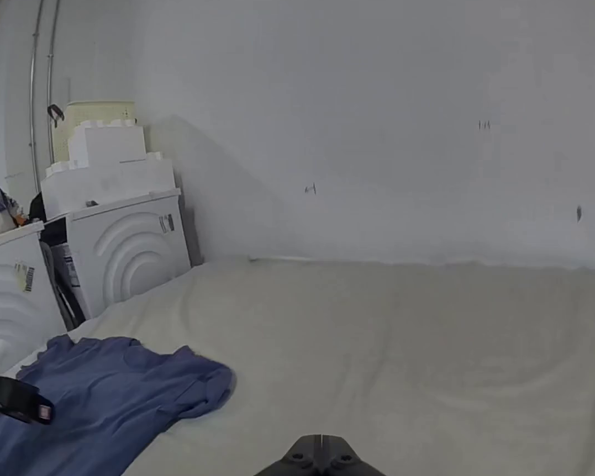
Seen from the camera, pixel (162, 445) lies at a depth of 31.0 cm.
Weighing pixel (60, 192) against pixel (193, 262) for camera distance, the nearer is pixel (60, 192).
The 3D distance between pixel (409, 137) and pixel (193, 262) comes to 116.9 cm.
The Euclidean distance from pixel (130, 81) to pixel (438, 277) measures 187.2 cm.
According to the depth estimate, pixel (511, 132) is 84.9 cm from the camera.
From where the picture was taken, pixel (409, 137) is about 101.3 cm away.
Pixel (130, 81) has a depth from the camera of 155.7 cm.
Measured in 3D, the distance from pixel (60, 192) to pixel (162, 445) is 96.9 cm.
